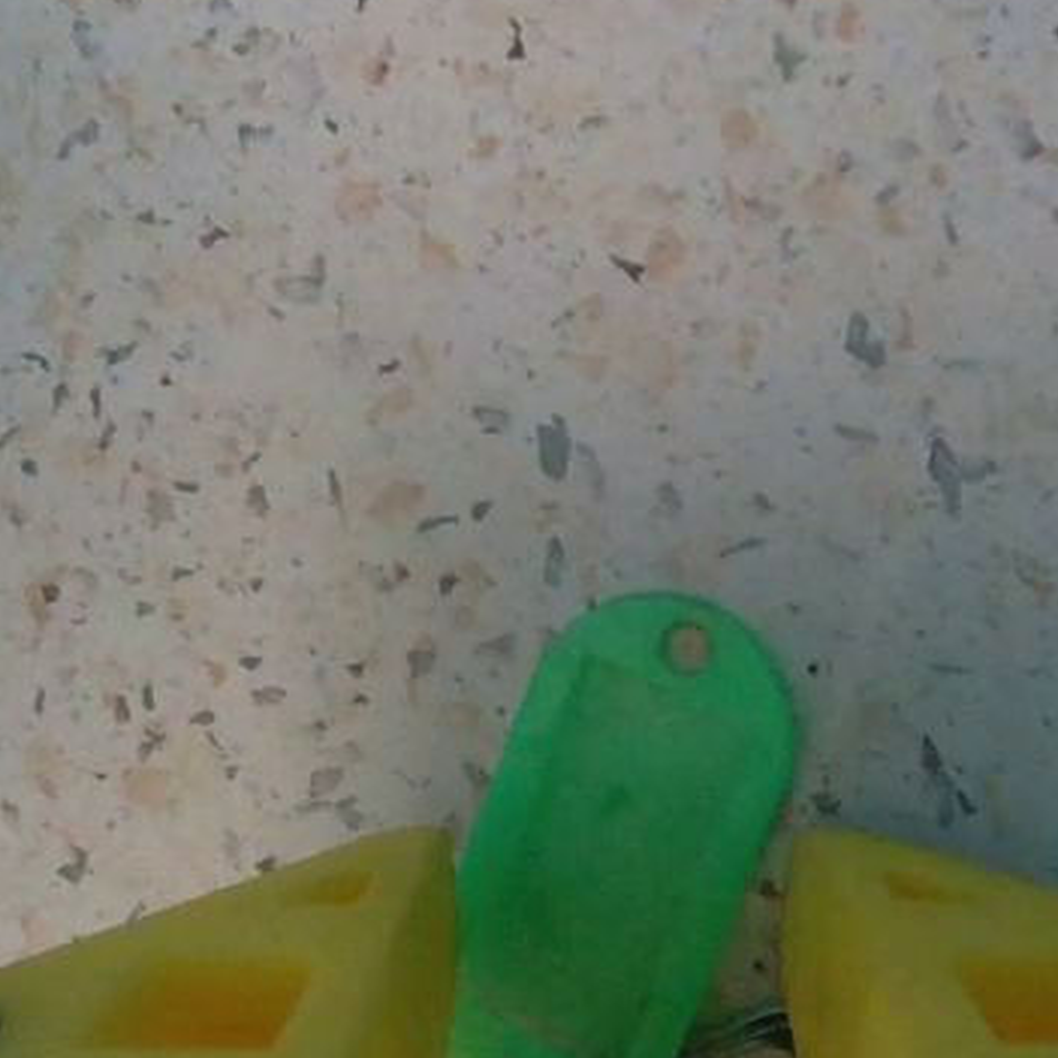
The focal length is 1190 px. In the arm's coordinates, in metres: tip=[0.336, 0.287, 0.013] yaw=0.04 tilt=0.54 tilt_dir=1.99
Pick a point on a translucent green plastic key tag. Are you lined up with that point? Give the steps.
Translucent green plastic key tag: pixel (643, 776)
Where the gripper would land: (629, 876)
Gap right in the image ≈ 0.001 m
Gap up in the image ≈ 0.008 m
Image right, in the arm's axes = (cos(yaw), sin(yaw)) = (cos(0.04), sin(0.04)) = (0.999, 0.040)
Image up, in the arm's axes = (-sin(yaw), cos(yaw)) = (-0.040, 0.999)
Move = gap right × image right + gap up × image up = 0.001 × (0.999, 0.040) + 0.008 × (-0.040, 0.999) = (0.001, 0.008) m
New position = tip + move = (0.336, 0.287) + (0.001, 0.008) = (0.337, 0.295) m
Distance to move = √(0.001² + 0.008²) = 0.008 m
Lined up (within 0.02 m)? 0.008 < 0.02, so yes
